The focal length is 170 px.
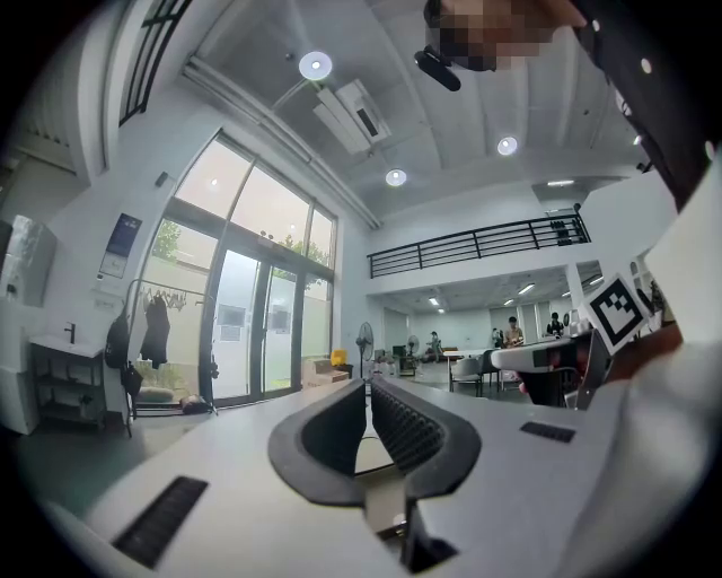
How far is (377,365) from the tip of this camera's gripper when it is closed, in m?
4.268

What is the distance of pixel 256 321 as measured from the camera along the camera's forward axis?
8.046 ft

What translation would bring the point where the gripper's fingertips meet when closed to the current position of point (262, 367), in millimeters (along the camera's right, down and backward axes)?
(-1608, 1172, -2264)

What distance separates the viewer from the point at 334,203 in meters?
4.170

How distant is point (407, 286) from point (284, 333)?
3052 millimetres

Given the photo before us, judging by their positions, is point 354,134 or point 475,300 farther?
point 475,300

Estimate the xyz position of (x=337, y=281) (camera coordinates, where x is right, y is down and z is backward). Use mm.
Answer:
(-575, -239, -4062)

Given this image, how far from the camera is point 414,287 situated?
4.148 metres

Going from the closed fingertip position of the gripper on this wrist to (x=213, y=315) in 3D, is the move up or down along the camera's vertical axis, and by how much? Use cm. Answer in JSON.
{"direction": "down", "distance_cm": 27.6}

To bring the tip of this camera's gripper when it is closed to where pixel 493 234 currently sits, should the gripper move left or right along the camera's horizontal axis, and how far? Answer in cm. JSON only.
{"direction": "right", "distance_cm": 322.9}

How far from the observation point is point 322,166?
10.739 ft

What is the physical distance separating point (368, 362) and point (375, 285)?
2.112 meters

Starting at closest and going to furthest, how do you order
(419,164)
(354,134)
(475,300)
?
(354,134), (419,164), (475,300)

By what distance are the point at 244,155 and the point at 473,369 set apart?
546.9cm

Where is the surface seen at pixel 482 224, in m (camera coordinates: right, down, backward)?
(3.094, -1.735, -3.650)

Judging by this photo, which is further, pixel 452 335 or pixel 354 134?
pixel 452 335

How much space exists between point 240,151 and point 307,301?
331.6cm

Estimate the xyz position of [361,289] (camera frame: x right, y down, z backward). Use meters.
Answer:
(-0.002, -0.054, -4.677)

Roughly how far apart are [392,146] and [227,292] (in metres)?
5.009

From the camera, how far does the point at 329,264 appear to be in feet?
13.865

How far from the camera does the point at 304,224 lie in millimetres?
3647

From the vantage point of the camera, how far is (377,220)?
5.119 m

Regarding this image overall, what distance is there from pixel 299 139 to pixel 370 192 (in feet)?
9.450

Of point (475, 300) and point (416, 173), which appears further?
point (475, 300)

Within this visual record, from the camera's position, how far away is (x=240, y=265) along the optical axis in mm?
2346

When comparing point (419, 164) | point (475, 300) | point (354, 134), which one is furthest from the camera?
point (475, 300)

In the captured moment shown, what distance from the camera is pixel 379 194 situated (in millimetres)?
5068
